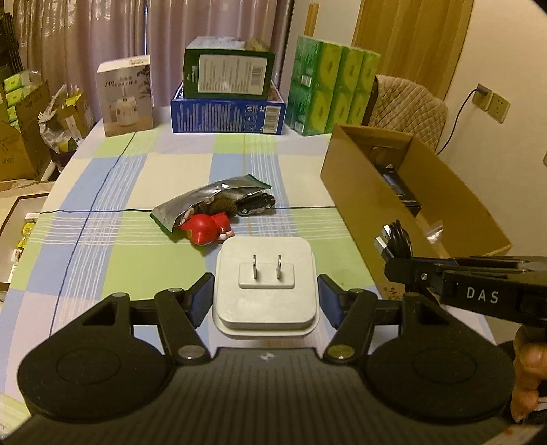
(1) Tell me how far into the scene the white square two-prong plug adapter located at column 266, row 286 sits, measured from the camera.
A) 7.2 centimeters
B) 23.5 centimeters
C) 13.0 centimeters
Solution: C
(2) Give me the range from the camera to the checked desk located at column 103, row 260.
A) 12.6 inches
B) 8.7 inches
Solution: A
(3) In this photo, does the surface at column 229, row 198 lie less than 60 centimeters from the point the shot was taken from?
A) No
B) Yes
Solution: B
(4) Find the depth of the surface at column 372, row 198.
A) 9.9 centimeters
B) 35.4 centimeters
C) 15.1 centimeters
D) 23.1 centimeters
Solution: B
